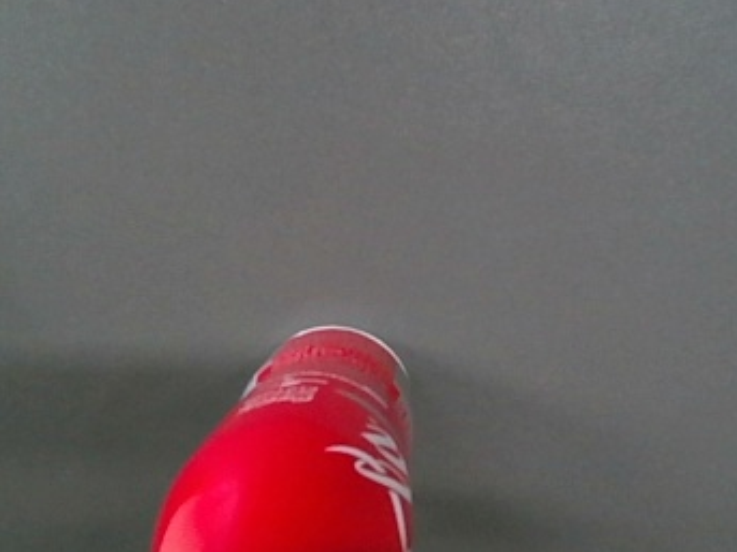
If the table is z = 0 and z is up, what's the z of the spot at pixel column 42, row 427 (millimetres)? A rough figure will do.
Around 0 millimetres

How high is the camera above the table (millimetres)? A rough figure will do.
Around 266 millimetres

